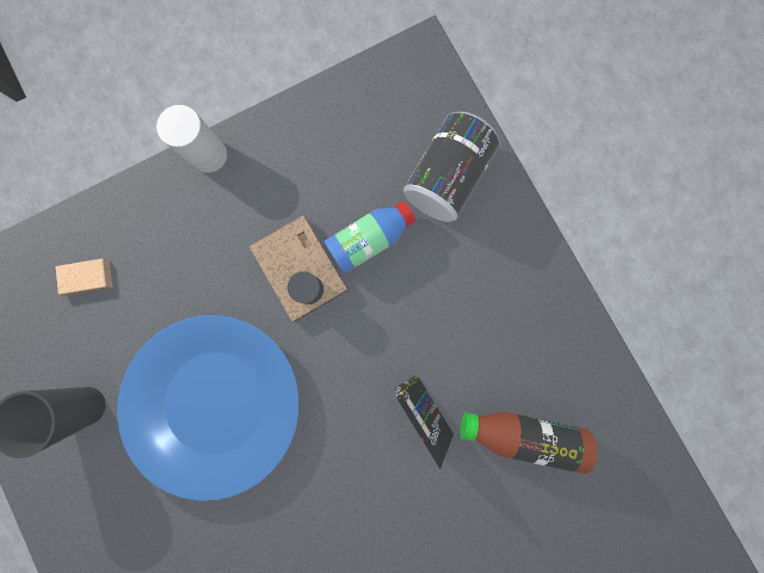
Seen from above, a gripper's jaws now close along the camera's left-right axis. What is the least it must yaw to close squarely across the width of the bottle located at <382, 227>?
58 degrees.
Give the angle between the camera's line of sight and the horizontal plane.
85 degrees.
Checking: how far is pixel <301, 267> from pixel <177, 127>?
0.207 meters.
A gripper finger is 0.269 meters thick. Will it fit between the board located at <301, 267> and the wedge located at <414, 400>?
No.
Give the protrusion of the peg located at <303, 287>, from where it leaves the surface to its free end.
0.036 meters.
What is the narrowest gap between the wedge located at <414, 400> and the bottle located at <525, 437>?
0.013 meters.
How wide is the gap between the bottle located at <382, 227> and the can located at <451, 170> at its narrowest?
0.006 meters.
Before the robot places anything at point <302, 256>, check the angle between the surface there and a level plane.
0 degrees.
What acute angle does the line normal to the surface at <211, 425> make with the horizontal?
90 degrees.
